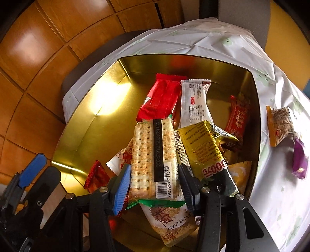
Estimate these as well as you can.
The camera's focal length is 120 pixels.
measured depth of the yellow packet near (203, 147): 4.3 in
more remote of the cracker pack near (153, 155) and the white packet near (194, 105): the white packet
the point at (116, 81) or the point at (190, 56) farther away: the point at (116, 81)
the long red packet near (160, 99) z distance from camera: 7.1 in
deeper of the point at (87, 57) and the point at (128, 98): the point at (87, 57)
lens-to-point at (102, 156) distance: 7.3 in
